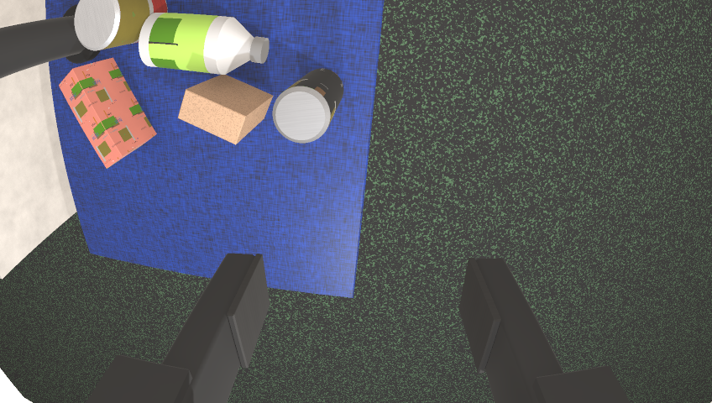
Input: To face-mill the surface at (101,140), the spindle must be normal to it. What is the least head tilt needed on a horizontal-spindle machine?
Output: 90 degrees
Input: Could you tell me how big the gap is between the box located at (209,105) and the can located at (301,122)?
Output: 3.6 centimetres
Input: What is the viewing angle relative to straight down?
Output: 28 degrees
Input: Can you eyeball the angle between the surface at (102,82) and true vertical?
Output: 0 degrees
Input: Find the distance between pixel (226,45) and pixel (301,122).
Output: 13.8 centimetres
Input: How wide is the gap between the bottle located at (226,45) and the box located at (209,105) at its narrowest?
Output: 0.6 centimetres
